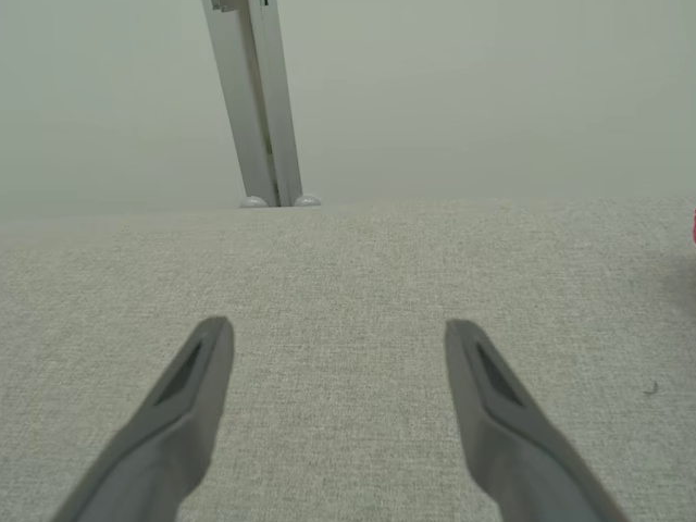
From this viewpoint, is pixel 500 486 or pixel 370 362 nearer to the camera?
pixel 500 486

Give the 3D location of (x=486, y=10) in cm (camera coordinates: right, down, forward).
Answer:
(14.5, -26.4, 58.4)

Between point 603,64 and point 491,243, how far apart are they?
0.393 m

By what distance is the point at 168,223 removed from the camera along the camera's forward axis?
0.401 metres

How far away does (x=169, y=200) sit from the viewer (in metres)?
0.715

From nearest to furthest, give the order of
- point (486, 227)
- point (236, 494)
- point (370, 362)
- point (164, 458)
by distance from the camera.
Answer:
point (164, 458)
point (236, 494)
point (370, 362)
point (486, 227)

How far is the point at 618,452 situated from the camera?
0.195 meters

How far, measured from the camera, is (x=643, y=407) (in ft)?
0.695

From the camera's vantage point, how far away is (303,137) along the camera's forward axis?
0.667 metres

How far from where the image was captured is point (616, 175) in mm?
667

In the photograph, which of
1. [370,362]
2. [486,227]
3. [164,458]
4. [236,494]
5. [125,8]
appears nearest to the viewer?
[164,458]

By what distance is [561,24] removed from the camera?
58.7 cm

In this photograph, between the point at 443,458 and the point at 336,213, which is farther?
the point at 336,213

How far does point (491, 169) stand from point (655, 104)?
18.8 cm

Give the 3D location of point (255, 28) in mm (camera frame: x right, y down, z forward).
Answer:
(-105, -258, 603)

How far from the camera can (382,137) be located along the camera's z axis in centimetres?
66.0

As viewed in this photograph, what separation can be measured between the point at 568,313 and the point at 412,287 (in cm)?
7.7

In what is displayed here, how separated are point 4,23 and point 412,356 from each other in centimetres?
63.9

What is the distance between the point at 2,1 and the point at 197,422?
70.1 centimetres

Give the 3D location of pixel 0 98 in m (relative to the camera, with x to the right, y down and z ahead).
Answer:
(-0.433, -0.204, 0.647)

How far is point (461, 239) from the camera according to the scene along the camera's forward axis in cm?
33.6

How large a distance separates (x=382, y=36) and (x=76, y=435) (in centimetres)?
52.3

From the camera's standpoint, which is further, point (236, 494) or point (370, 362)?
point (370, 362)
